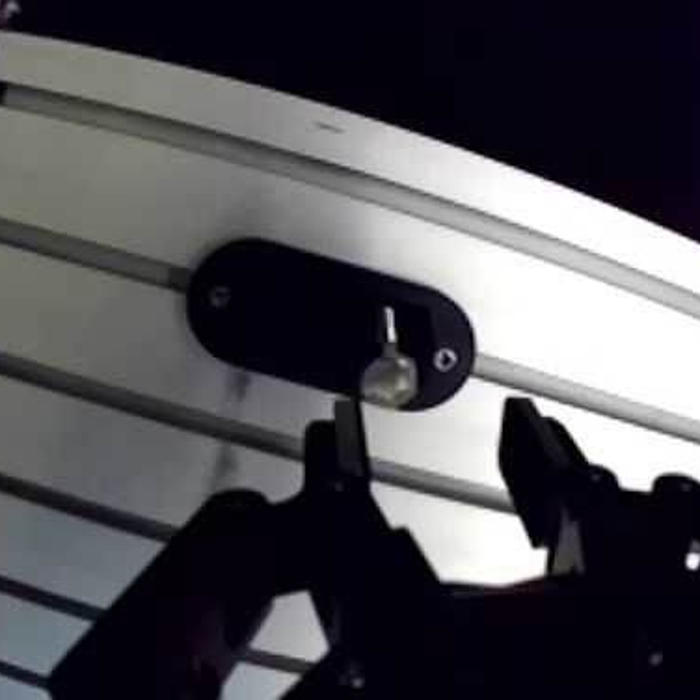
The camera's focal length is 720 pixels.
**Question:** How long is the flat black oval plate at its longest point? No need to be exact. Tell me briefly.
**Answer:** Looks like 4 in.

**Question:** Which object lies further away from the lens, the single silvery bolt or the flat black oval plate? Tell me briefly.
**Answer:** I'd go with the flat black oval plate.

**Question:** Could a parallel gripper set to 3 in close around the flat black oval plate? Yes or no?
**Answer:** yes

